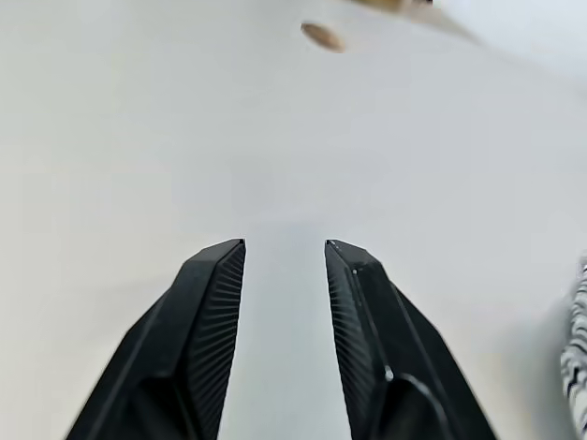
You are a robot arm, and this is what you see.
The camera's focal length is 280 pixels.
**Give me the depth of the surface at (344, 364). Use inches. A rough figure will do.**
around 3 inches

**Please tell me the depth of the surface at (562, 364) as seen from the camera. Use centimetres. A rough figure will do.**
around 14 centimetres

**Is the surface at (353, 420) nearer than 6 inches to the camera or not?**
yep

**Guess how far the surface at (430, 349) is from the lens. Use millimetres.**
around 57 millimetres

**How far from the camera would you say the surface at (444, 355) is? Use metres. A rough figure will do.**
around 0.06 metres

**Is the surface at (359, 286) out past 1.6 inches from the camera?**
yep

